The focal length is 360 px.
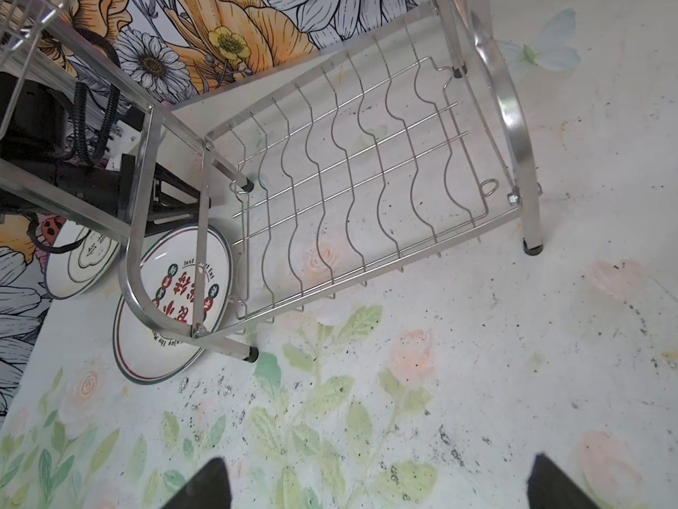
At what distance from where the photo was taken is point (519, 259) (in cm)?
30.2

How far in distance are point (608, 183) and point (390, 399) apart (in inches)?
10.14

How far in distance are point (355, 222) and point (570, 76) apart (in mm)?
259

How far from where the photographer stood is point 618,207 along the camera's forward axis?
278 millimetres

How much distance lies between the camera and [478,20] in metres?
0.210

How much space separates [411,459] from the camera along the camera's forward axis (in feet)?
0.941

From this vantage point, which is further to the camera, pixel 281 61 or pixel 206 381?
pixel 281 61

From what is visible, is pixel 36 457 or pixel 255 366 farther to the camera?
pixel 36 457

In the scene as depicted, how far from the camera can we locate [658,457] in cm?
21.2

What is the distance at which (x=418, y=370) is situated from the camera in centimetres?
31.0

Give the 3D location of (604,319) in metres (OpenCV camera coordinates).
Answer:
(0.204, 0.047, 0.255)

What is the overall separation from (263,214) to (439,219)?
0.233 meters

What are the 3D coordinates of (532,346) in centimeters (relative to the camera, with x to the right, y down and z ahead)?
(15.6, 6.9, 27.3)

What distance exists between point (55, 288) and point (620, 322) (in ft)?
2.453

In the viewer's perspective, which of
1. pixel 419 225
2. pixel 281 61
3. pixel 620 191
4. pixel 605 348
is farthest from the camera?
pixel 281 61

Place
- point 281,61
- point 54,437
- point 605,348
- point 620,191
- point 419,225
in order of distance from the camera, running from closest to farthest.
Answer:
point 605,348 → point 620,191 → point 419,225 → point 54,437 → point 281,61

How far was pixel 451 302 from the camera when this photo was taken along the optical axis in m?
0.318

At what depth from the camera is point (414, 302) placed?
33.6cm

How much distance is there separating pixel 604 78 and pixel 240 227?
1.428ft

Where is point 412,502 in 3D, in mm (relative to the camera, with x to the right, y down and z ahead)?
(59, 183, 275)

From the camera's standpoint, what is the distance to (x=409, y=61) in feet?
1.498

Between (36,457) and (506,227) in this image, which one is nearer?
(506,227)

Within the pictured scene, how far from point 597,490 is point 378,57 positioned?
0.488 m
